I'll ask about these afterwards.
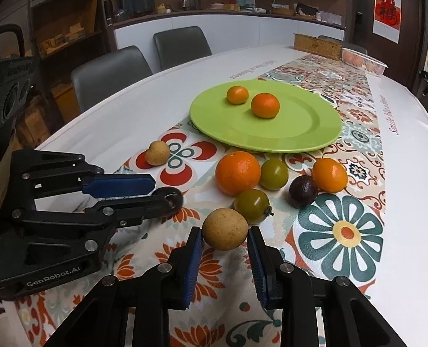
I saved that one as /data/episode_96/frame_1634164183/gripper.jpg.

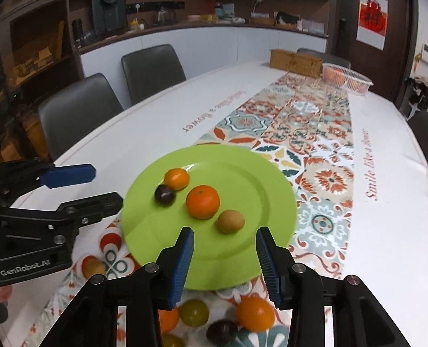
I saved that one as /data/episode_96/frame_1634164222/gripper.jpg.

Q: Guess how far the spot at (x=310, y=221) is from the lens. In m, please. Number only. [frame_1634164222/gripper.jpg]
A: 0.216
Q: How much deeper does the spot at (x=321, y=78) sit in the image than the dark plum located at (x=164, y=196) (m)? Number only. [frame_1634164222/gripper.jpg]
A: 0.501
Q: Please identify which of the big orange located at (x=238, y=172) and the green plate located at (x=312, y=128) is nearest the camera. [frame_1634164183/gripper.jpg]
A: big orange
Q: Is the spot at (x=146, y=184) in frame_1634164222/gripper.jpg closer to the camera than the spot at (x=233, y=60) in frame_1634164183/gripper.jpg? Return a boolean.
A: true
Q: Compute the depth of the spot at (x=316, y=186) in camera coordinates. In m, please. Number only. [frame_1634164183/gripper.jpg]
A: 0.147
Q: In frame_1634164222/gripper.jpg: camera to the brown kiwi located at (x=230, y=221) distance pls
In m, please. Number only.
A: 0.198
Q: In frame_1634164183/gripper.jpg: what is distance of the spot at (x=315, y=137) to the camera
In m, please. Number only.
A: 0.196
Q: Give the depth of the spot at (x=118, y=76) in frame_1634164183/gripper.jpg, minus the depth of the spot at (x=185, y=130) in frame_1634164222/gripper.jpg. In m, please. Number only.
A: 0.323
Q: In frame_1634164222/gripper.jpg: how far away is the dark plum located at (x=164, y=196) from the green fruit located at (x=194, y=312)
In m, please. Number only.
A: 0.142
